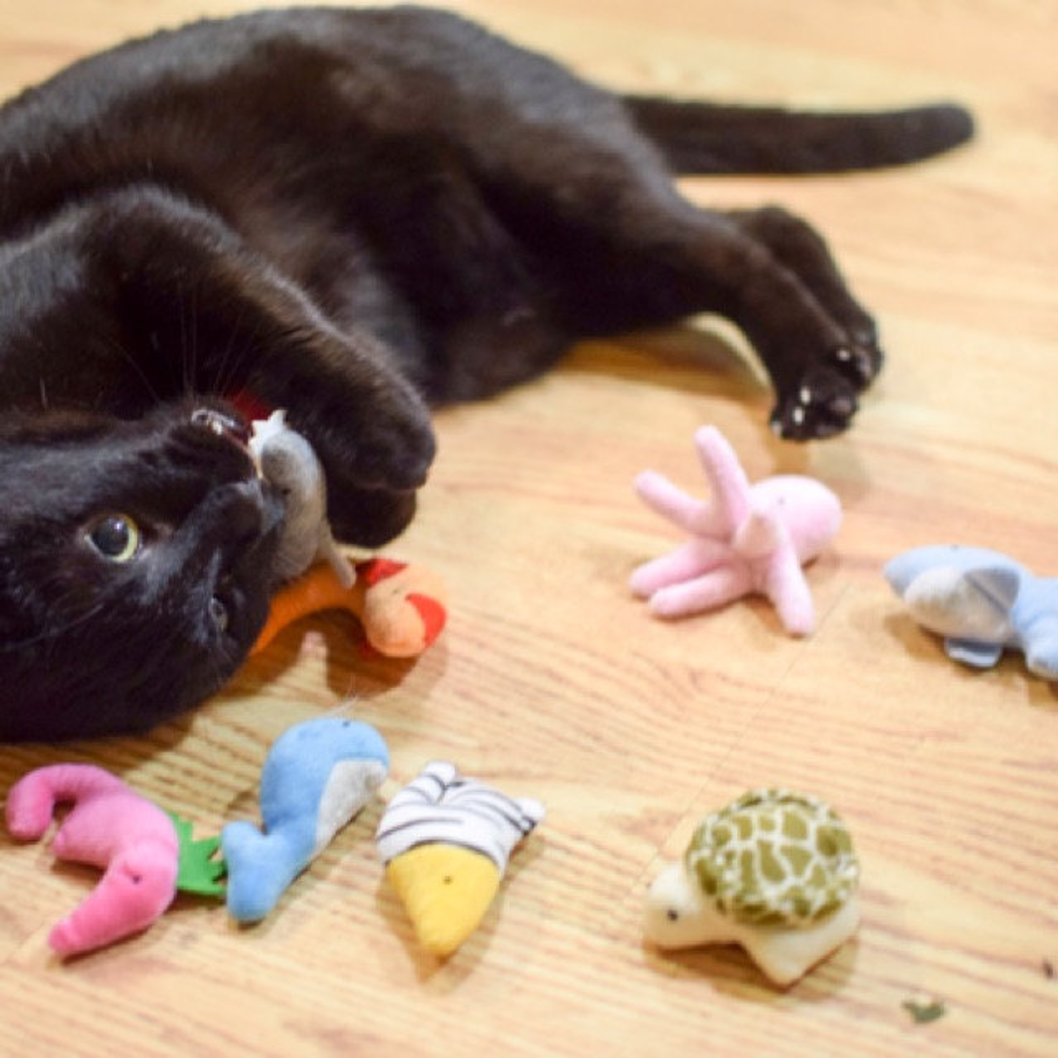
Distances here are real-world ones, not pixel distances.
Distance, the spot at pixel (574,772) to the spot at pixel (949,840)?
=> roughly 5.6 inches
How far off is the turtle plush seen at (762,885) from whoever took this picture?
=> About 29.6 inches from the camera.
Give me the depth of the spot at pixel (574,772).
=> Around 34.2 inches.
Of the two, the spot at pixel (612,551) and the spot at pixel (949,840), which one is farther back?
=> The spot at pixel (612,551) is farther.
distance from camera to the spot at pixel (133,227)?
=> 37.8 inches or so.
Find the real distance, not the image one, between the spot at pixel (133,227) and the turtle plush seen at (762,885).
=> That's roughly 15.8 inches.
